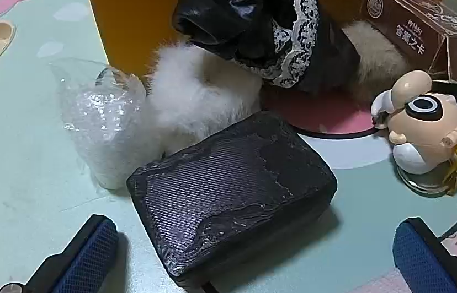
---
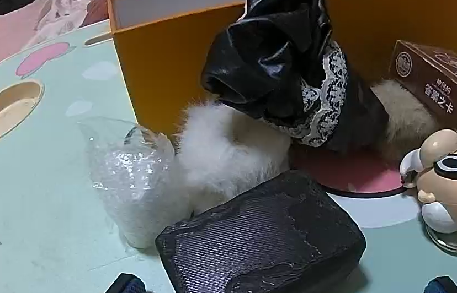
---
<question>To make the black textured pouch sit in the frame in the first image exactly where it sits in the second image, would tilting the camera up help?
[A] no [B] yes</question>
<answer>[B] yes</answer>
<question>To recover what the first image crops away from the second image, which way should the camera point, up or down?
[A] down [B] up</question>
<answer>[B] up</answer>
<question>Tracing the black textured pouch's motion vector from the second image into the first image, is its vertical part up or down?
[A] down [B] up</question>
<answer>[B] up</answer>
